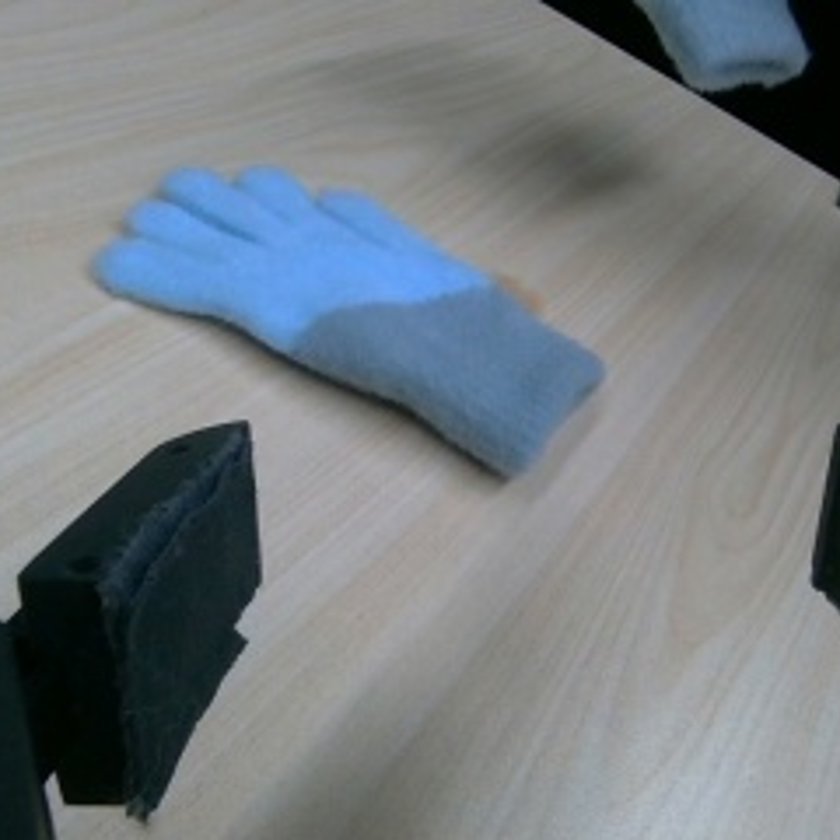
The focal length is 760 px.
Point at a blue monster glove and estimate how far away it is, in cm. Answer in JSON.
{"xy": [285, 260], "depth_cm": 20.8}
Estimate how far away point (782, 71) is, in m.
0.255
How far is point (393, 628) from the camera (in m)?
0.157
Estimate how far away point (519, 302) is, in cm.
24.9
